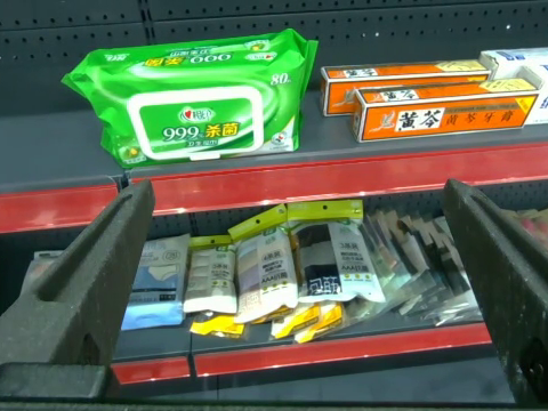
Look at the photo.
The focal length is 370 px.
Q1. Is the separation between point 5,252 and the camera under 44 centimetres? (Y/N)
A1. N

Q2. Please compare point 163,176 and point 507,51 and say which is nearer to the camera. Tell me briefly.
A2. Point 163,176.

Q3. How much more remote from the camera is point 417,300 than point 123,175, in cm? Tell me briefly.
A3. Roughly 41.3 centimetres farther from the camera.

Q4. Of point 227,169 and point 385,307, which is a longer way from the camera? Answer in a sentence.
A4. That's point 385,307.

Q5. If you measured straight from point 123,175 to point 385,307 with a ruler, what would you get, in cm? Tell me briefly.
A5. Just about 58.4 centimetres.

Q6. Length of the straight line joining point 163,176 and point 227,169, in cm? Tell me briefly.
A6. About 6.4 centimetres.

